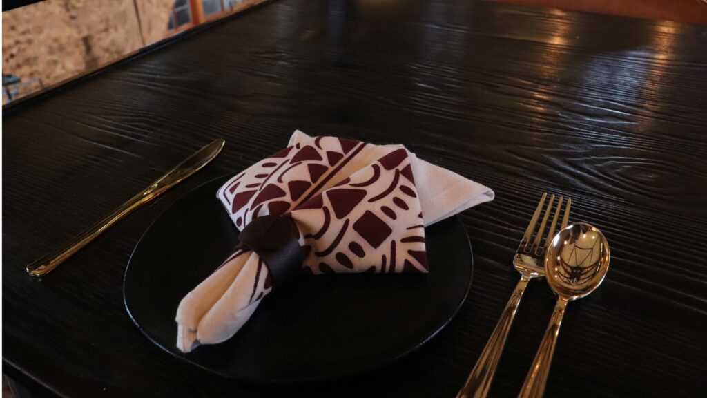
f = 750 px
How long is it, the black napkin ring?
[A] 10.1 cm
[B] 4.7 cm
[B] 4.7 cm
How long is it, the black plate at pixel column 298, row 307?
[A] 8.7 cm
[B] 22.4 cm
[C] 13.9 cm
[B] 22.4 cm
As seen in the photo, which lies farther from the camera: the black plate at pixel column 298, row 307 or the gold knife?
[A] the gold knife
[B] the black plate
[A] the gold knife
